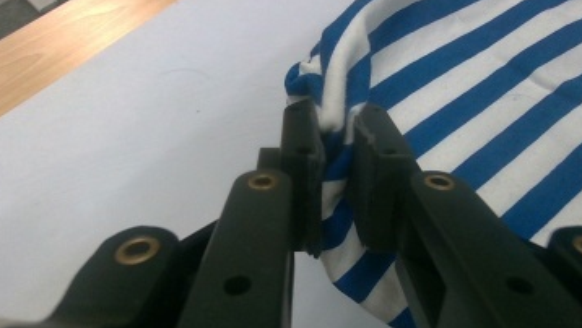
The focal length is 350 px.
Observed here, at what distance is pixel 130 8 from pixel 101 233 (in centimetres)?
21.3

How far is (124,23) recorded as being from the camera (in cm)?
32.0

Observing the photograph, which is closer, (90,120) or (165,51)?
(90,120)

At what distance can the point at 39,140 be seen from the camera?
255 millimetres

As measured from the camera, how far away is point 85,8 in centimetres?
32.9

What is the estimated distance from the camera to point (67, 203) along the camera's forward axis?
23.4 centimetres

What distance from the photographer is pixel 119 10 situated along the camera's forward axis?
327mm

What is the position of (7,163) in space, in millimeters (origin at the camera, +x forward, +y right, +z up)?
(248, -193, 1)

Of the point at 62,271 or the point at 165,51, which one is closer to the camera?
the point at 62,271

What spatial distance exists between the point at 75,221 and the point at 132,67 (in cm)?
12.4

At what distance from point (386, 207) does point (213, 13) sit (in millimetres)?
273

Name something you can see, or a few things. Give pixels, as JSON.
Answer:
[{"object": "cloth", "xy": [483, 73]}]

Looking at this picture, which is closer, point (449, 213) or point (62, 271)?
point (449, 213)

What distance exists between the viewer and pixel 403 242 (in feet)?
0.262

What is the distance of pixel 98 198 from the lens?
9.23 inches

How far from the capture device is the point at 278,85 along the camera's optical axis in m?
0.269

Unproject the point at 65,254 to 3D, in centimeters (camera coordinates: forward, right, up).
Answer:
(22.0, -13.7, -5.5)

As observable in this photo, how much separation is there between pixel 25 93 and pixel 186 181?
6.59 inches
